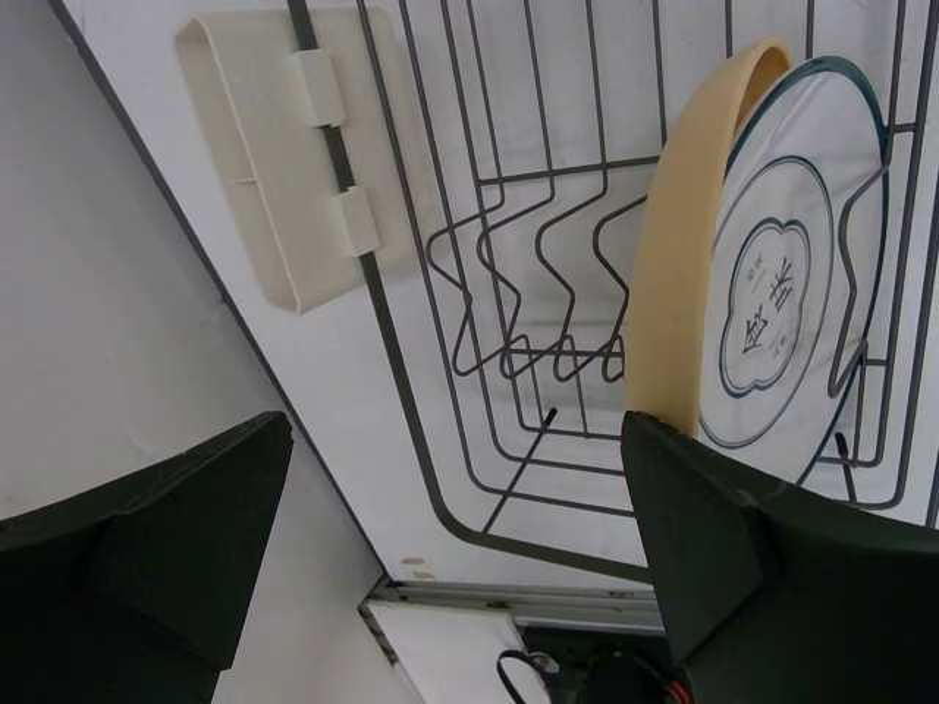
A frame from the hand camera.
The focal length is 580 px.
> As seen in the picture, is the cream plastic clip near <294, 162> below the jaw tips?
No
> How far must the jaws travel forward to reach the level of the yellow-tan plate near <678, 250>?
2.0 centimetres
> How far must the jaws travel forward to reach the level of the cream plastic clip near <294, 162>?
14.5 centimetres
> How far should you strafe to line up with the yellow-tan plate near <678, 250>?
Right: 5.2 centimetres
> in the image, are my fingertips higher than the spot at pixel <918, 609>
Yes
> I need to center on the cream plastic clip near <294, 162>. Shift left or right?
Left
